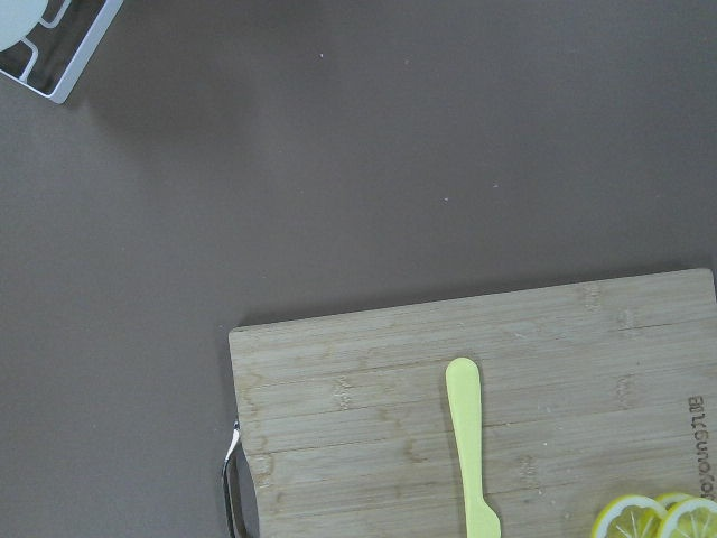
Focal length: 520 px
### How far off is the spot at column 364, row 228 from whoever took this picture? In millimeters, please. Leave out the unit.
366

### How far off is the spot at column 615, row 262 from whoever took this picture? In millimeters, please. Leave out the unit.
363

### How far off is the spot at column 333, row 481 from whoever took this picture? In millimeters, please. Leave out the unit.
348

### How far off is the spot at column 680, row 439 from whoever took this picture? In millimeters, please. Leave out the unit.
346

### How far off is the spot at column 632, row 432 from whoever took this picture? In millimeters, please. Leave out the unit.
346

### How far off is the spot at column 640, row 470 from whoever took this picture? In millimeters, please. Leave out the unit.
346

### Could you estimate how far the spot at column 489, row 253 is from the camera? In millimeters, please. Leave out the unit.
365

